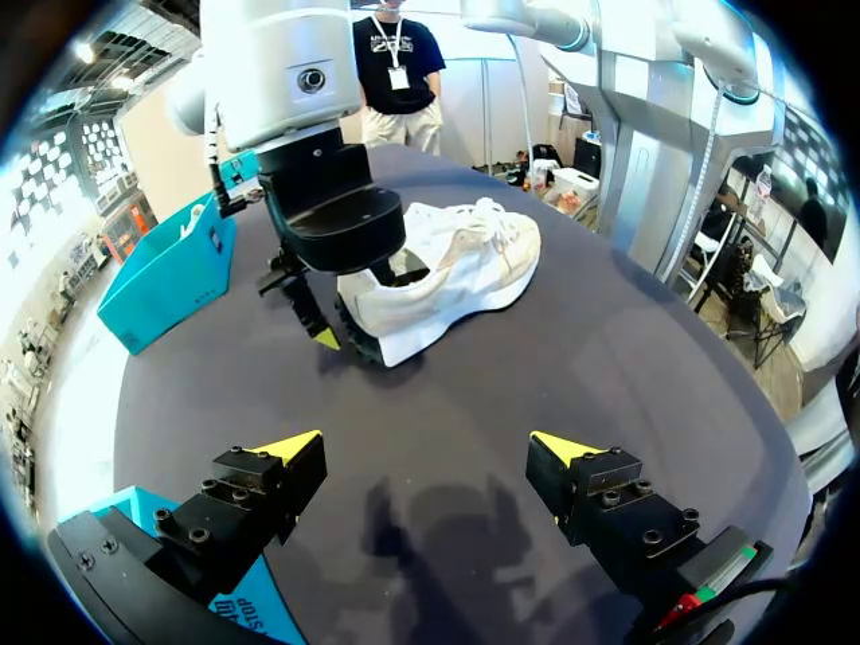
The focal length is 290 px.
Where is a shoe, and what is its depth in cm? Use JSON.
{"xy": [476, 254], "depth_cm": 28.1}
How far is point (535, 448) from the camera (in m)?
0.091
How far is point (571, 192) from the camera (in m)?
1.825
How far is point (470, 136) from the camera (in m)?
2.154
